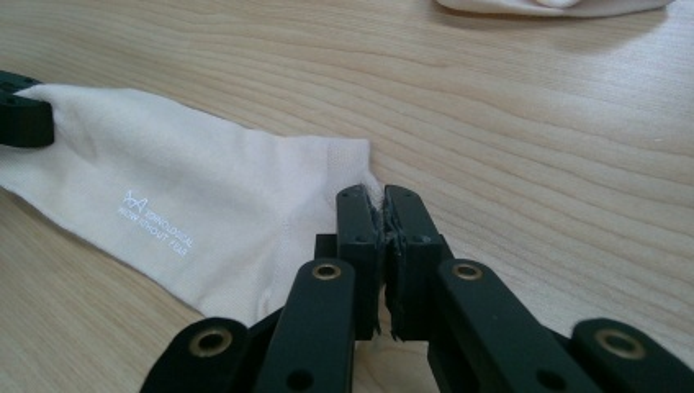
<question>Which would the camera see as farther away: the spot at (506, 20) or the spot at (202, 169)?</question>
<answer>the spot at (506, 20)</answer>
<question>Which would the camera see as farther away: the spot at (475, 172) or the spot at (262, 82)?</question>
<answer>the spot at (262, 82)</answer>
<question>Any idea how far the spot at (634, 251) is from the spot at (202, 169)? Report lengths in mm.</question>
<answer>146 mm</answer>
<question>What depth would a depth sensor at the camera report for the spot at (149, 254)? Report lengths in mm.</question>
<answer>130 mm</answer>
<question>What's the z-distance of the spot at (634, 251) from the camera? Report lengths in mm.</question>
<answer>113 mm</answer>
